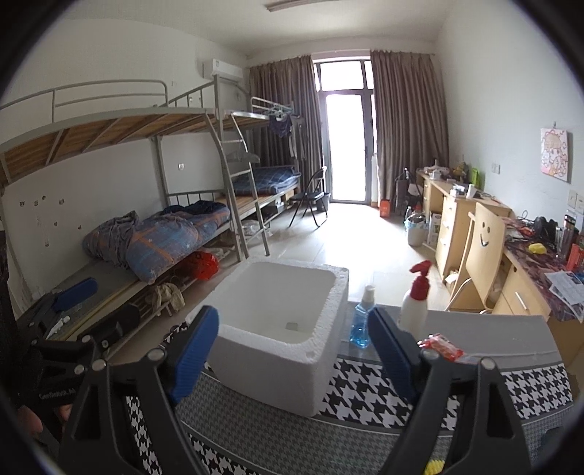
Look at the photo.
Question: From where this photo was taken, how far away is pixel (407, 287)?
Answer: 167.8 cm

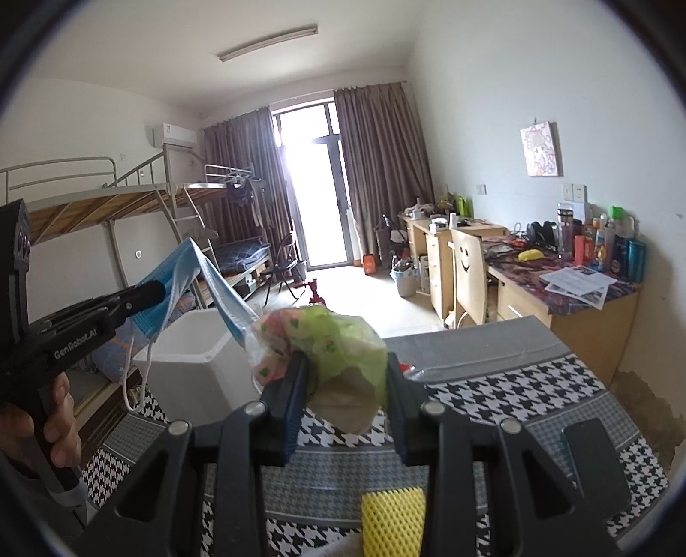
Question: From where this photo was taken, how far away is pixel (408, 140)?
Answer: 324.6 cm

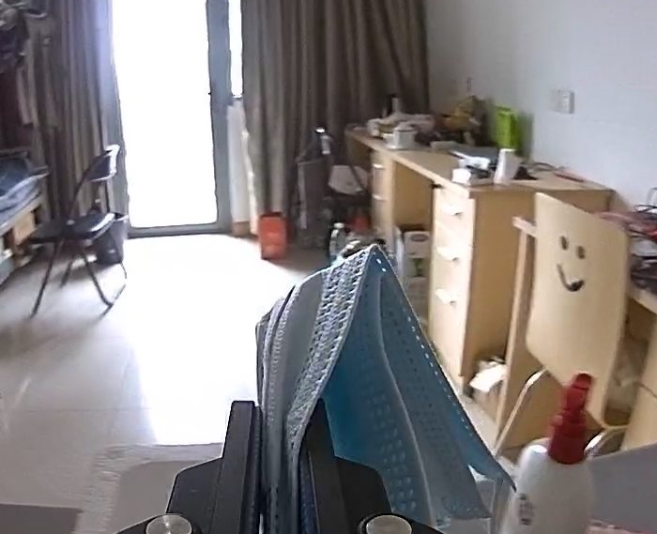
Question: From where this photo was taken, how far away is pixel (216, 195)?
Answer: 384.5 cm

